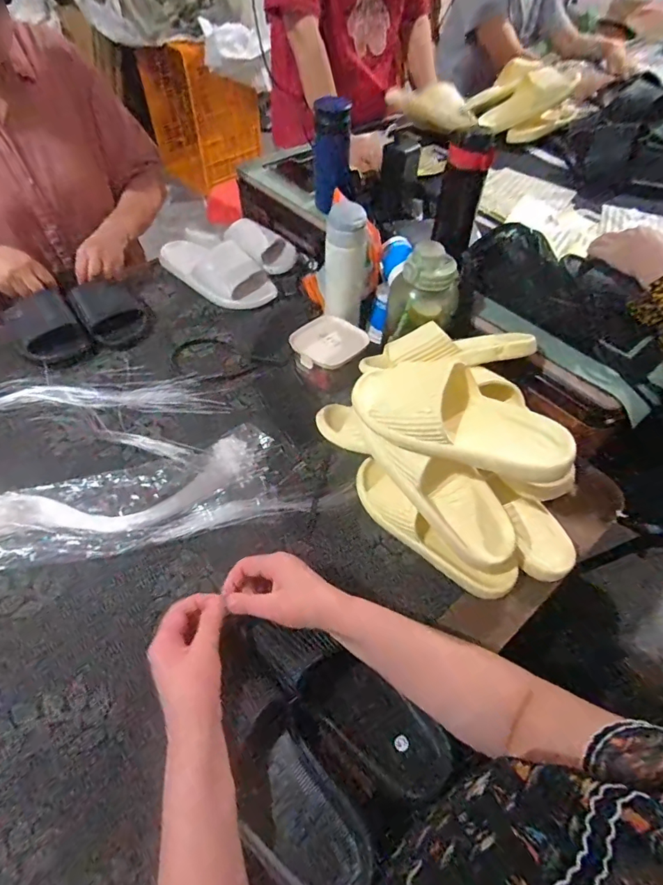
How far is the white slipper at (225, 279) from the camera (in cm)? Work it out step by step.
Edge pixels: (175, 240), (265, 306)
Physical size parallel to the image plane ≈ 22.0 cm
Apparent size = sqrt((265 - 175)^2 + (306 - 240)^2) = 112 px
Focal length ≈ 460 px
Distance = focal length * physical size / apparent size = 460 * 22.0 / 112 = 90.4 cm
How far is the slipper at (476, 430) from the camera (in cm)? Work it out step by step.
Edge pixels: (354, 385), (575, 453)
Physical size parallel to the image plane ≈ 25.7 cm
Apparent size = sqrt((575 - 354)^2 + (453 - 385)^2) = 231 px
Distance = focal length * physical size / apparent size = 460 * 25.7 / 231 = 51.2 cm
